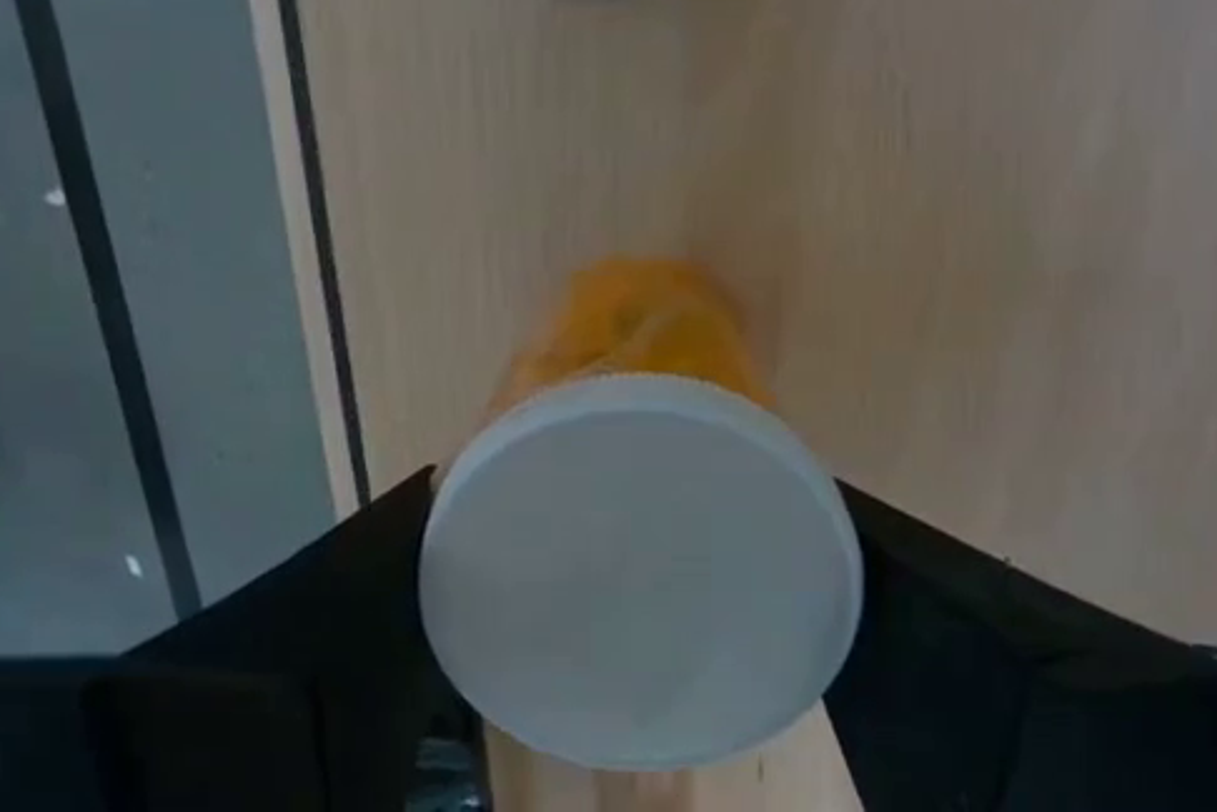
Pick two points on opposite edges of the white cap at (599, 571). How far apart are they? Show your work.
Actual size ≈ 4.1 cm
Endpoints: (421, 571), (860, 571)
Size in pixels = 860 - 421 = 439 px
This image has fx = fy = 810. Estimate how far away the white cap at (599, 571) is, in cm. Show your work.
Depth = focal length · actual size / size in pixels = 810 · 4.1 / 439 = 7.6 cm
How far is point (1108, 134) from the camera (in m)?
0.117
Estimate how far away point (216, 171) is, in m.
1.199
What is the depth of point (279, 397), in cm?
131.0
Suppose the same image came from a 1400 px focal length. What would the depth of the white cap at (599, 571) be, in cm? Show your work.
Depth = focal length · actual size / size in pixels = 1400 · 4.1 / 439 = 13.1 cm
